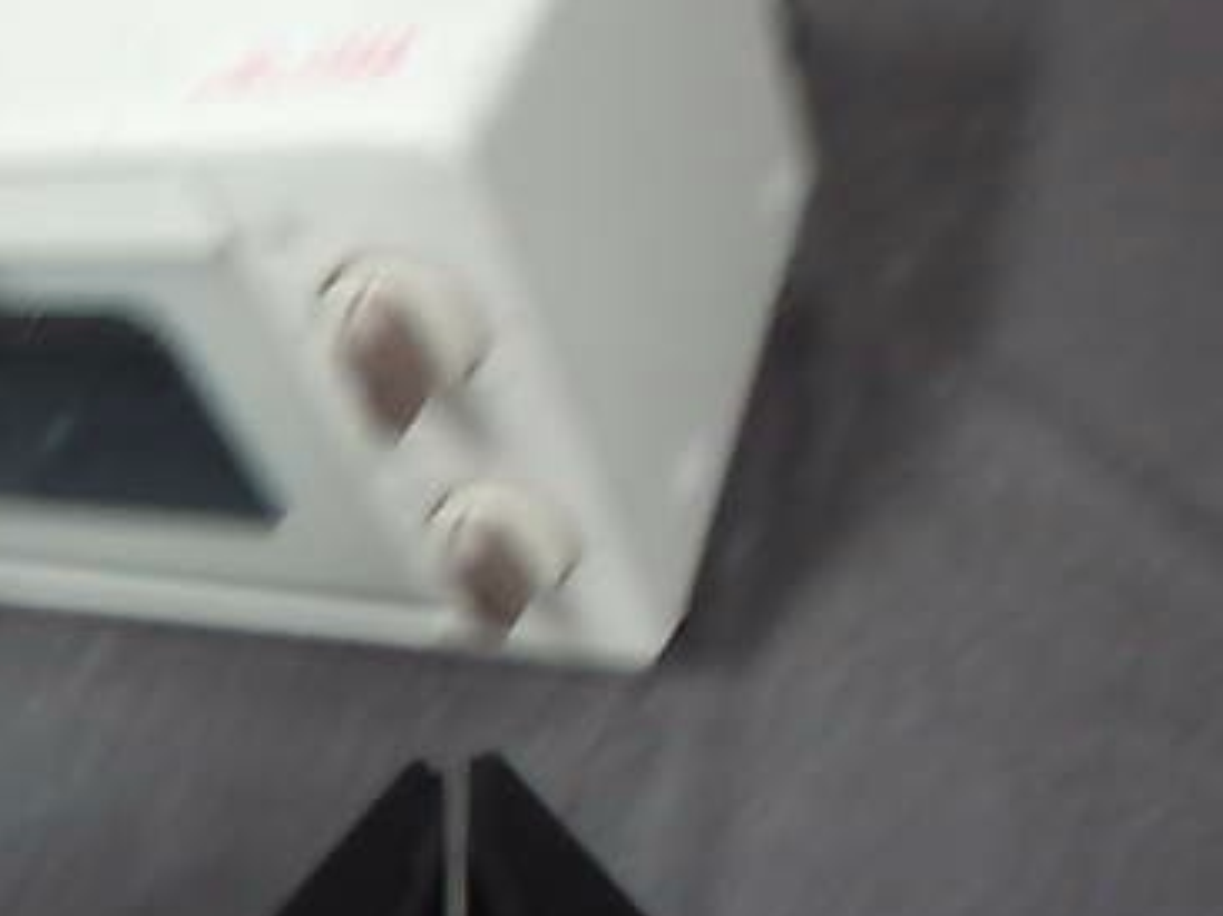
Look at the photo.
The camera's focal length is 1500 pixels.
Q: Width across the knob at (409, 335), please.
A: Approx. 34 mm
